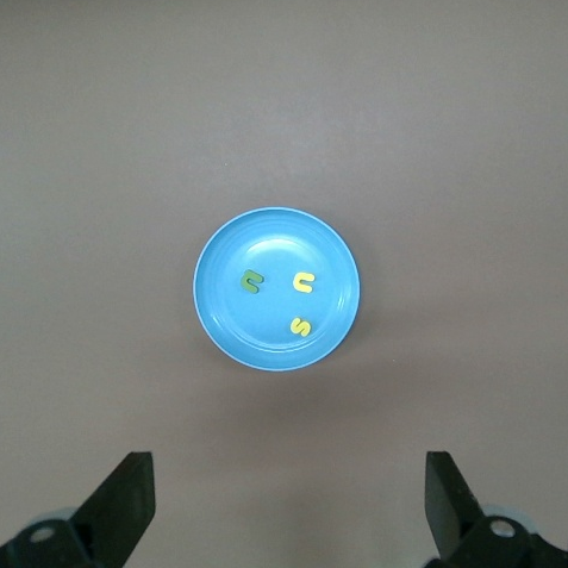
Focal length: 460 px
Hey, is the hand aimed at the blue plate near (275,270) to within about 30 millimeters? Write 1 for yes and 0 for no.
0

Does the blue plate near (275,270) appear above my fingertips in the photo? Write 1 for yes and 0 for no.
1.

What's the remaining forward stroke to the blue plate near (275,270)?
The blue plate near (275,270): 407 millimeters.

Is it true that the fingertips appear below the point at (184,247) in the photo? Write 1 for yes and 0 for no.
1.

